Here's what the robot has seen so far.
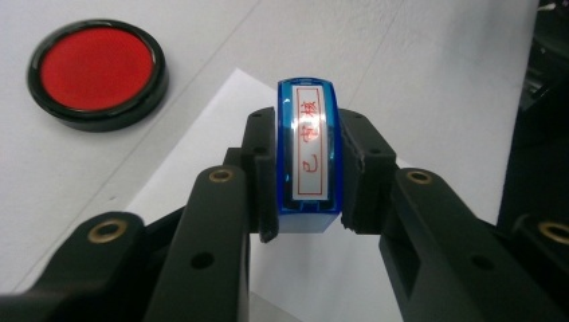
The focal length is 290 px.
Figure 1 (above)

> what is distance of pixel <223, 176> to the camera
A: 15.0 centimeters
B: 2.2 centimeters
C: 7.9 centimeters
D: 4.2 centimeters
C
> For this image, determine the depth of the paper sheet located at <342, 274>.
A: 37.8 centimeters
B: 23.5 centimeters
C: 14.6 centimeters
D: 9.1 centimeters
C
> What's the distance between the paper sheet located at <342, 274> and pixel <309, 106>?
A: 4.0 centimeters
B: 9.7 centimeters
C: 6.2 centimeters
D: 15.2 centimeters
B
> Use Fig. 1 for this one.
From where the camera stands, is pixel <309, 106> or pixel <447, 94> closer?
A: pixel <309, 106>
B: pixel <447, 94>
A
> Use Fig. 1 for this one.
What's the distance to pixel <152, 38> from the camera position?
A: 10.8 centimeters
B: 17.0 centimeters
B
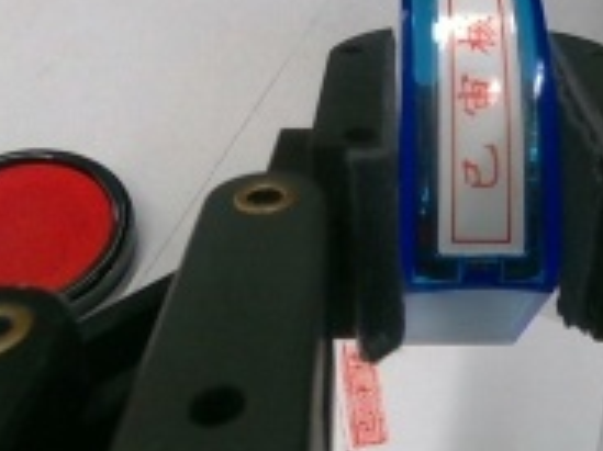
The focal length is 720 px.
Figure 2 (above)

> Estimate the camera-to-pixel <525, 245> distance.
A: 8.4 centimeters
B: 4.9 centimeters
A
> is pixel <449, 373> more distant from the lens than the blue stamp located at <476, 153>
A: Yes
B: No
A
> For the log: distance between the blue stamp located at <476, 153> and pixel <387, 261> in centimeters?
1.6 centimeters.
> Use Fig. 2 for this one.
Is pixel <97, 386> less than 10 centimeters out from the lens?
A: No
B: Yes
B
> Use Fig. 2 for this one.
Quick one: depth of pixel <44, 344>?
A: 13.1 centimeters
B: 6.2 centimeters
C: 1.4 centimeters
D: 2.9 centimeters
B
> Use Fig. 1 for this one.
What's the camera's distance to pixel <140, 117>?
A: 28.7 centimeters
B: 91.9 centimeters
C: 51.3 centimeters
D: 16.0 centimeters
D
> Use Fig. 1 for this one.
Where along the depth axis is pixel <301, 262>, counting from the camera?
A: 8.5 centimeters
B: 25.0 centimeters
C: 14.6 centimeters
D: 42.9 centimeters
C
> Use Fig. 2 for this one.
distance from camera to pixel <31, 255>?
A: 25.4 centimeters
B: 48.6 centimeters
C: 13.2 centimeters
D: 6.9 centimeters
A
